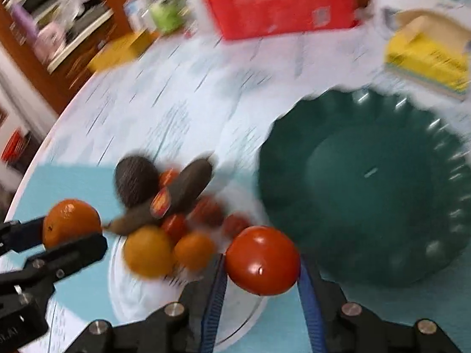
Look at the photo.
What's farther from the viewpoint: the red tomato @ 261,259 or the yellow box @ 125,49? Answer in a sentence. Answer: Depth comparison of the red tomato @ 261,259 and the yellow box @ 125,49: the farther is the yellow box.
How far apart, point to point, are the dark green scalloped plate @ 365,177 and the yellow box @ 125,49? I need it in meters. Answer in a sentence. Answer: In the real scene, the dark green scalloped plate @ 365,177 and the yellow box @ 125,49 are separated by 0.64 m, point to point.
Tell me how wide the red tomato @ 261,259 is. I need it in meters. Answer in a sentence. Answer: The estimated width of the red tomato @ 261,259 is 0.03 m.
